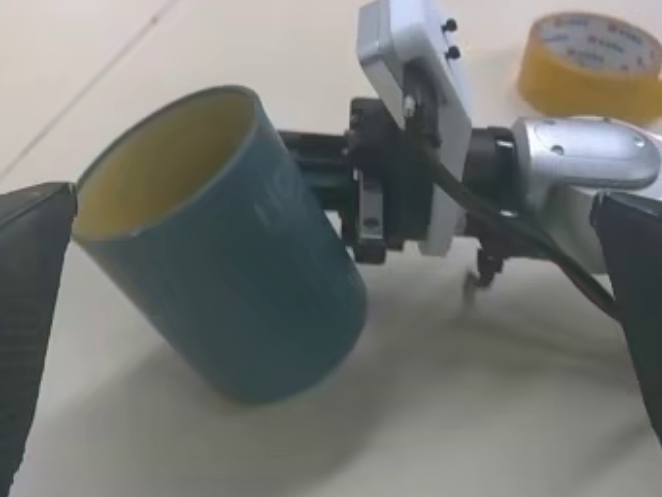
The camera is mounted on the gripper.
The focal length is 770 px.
The difference in camera distance, the point at 99,96 minus the point at 542,210, is 7.2 inches.
The difference in camera distance, the point at 536,32 minus the point at 195,99, is 9.2 inches.
The distance separating the point at 195,99 and the point at 542,210 is roughly 5.9 inches.
Going straight from the point at 408,482 to the point at 653,152 covers 6.5 inches.
The depth at the point at 408,482 is 12.3 inches.
From the look of it, the point at 319,464 is 12.4 inches from the camera.
The camera is separated from the point at 653,152 by 12.5 inches.
The estimated distance from the point at 536,32 to the point at 319,464 is 14.0 inches.
